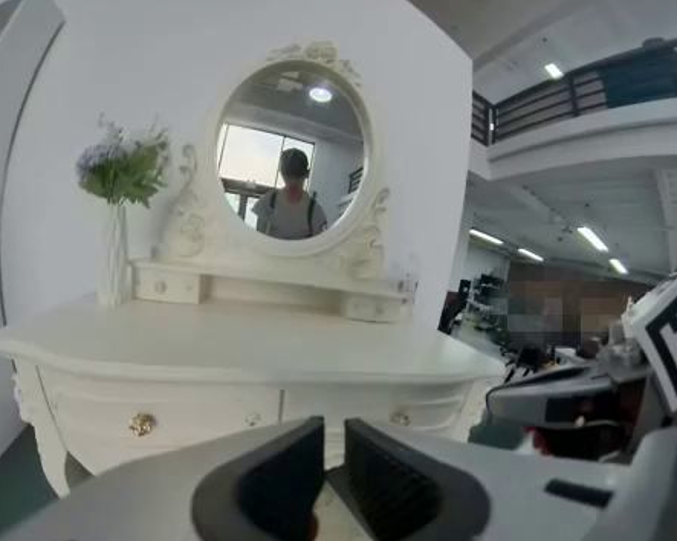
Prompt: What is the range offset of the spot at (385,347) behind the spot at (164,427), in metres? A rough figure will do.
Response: 0.21 m

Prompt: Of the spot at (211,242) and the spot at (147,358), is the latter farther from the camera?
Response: No

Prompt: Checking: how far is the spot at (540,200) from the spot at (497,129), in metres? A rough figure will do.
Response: 1.52 m

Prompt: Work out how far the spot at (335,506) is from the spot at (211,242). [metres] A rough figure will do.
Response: 0.72 m

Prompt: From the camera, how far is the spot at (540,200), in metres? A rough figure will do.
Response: 3.23 m

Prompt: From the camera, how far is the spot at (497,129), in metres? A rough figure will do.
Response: 2.76 m

